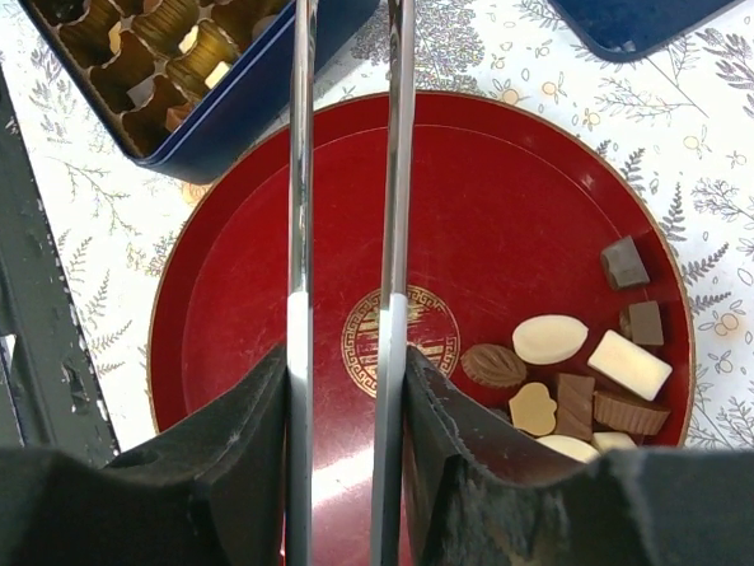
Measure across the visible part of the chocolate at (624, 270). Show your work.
Real size: about 2.3 cm
Opposite edges: (614, 245), (631, 286)
Size in pixels = sqrt((631 - 614)^2 + (286 - 245)^2) = 44 px
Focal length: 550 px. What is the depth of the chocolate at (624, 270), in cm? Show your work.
Distance from the camera = focal length * real size / size in pixels = 550 * 2.3 / 44 = 28.8 cm
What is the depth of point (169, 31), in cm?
37.6
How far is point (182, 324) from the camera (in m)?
0.356
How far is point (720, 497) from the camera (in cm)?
3.3
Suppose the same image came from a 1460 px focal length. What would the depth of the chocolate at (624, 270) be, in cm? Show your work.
Distance from the camera = focal length * real size / size in pixels = 1460 * 2.3 / 44 = 76.3 cm
